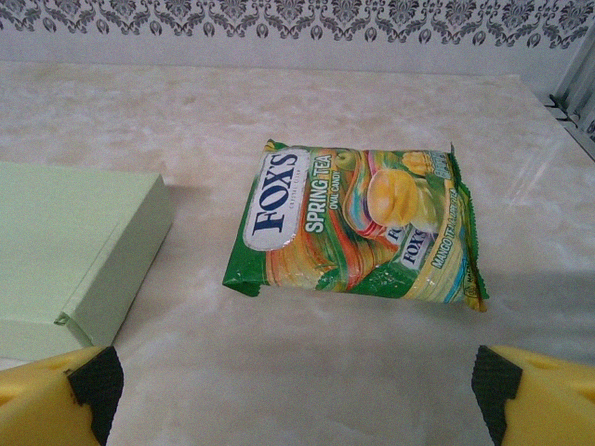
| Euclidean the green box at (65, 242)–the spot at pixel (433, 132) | 0.305 meters. |
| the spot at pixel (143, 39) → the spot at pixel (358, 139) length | 0.279 meters. |
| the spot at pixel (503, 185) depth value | 0.287 meters. |
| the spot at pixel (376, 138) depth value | 0.330 meters. |
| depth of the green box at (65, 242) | 0.183 meters. |
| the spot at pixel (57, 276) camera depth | 0.169 meters. |
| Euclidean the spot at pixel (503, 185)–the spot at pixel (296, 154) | 0.166 meters. |
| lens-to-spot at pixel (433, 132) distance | 0.339 meters. |
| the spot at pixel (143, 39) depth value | 0.411 meters. |
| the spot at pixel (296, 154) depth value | 0.265 meters. |
